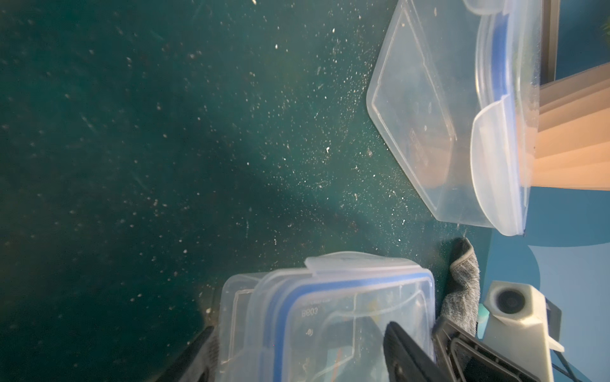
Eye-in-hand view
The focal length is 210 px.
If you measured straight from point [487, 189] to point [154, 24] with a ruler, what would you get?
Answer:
9.4 inches
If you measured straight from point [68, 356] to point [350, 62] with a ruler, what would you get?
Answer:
8.0 inches
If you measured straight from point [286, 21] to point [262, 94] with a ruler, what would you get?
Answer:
1.7 inches
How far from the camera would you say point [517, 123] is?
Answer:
5.3 inches
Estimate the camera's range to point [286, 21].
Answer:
4.6 inches
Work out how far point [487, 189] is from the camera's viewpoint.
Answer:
7.0 inches
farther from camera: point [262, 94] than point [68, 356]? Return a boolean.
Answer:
true
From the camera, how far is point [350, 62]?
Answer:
6.1 inches
